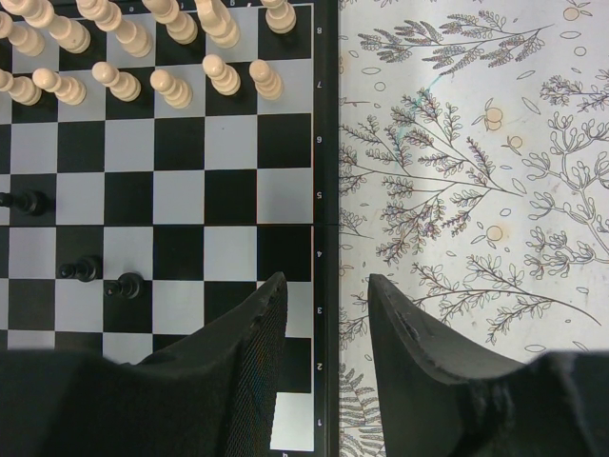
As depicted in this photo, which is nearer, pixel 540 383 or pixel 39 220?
pixel 540 383

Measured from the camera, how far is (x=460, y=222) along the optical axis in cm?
23.7

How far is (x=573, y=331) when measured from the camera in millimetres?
224

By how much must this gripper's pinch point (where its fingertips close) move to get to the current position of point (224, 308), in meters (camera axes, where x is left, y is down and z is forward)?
(0.055, 0.027, 0.092)

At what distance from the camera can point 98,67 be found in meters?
0.228

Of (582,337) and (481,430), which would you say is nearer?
(481,430)

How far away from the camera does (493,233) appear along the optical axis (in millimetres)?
234

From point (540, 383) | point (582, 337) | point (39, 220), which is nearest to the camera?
point (540, 383)

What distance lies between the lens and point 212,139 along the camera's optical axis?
0.807 feet

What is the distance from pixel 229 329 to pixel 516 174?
20.5cm

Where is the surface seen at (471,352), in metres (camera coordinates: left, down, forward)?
(-0.032, 0.024, 0.076)

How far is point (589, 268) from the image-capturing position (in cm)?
22.4

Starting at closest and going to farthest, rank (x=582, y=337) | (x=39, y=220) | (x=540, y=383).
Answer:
(x=540, y=383), (x=582, y=337), (x=39, y=220)

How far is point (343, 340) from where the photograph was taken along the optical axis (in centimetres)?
24.5

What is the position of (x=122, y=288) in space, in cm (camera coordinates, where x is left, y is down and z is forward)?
(10.3, 3.5, 24.0)

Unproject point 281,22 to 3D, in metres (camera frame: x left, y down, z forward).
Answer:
(0.013, -0.116, 0.234)

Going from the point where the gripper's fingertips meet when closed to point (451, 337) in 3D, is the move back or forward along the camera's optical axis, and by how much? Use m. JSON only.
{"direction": "back", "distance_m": 0.063}

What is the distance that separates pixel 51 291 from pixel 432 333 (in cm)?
25.1

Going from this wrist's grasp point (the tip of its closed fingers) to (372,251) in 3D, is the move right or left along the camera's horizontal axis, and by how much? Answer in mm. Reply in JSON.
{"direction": "right", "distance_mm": 32}

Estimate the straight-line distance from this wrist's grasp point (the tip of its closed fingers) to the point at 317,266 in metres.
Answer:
0.085

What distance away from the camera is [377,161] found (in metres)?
0.246

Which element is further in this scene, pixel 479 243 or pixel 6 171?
pixel 6 171

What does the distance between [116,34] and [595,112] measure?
277mm

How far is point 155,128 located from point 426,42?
6.72 inches

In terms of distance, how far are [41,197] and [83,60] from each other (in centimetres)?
8.8

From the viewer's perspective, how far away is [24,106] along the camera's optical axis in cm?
26.7

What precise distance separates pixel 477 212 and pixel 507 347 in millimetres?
81
